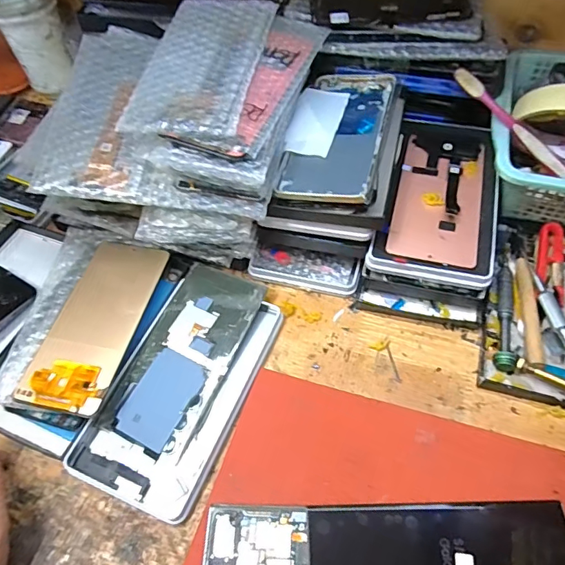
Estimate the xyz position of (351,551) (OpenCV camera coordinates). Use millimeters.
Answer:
(43, 165, 280)

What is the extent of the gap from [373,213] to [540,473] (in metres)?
0.217

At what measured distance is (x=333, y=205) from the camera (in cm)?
35.6

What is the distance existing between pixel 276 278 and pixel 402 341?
123 mm

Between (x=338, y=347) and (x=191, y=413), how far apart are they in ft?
0.426

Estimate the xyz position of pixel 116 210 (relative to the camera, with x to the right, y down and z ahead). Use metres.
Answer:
(-0.147, -0.063, 0.412)

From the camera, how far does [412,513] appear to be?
0.949ft

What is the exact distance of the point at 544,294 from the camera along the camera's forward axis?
376 millimetres

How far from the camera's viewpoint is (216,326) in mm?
389

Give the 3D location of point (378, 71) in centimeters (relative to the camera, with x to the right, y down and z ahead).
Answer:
(9.0, -19.7, 43.4)

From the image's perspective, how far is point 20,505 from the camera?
33.4 centimetres

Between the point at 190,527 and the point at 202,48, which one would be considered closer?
the point at 190,527

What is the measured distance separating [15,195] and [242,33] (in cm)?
28.7

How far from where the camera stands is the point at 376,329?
39.2cm

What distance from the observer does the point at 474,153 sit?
1.427 ft

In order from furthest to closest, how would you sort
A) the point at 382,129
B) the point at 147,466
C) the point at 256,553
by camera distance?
the point at 382,129 → the point at 147,466 → the point at 256,553

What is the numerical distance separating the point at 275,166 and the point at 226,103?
0.064m

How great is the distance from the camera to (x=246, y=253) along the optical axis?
40.2 centimetres

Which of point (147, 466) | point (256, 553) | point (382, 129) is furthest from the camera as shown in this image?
point (382, 129)

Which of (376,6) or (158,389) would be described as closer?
(158,389)

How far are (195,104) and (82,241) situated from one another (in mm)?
189

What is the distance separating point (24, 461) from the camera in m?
0.350

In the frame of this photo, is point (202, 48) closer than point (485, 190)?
Yes
